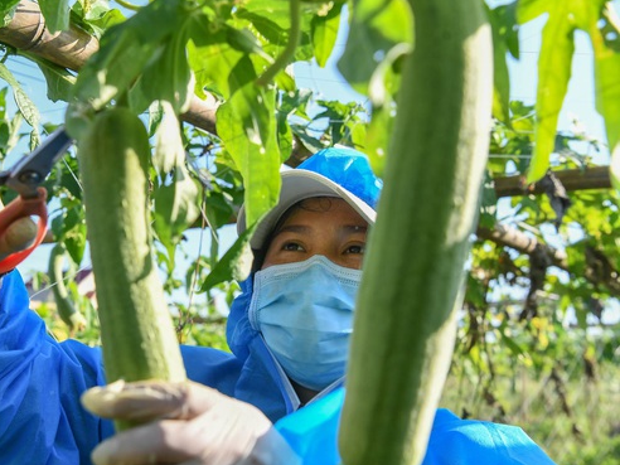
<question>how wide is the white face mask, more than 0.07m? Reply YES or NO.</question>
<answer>YES</answer>
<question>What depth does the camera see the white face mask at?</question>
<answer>1.58m</answer>
